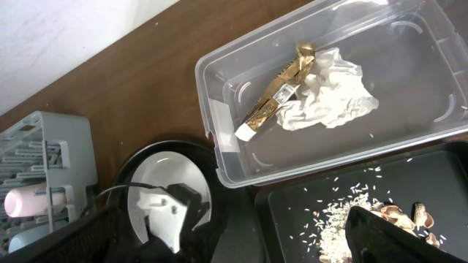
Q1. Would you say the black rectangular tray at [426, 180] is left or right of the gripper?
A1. The black rectangular tray at [426, 180] lies to the gripper's right.

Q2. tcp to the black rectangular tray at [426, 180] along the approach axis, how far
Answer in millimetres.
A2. The axial distance from the jaws to the black rectangular tray at [426, 180] is 174 mm.

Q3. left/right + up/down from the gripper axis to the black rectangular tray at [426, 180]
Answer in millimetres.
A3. To line the gripper up with the black rectangular tray at [426, 180] in its own frame, it should move 245 mm to the right and 108 mm down.

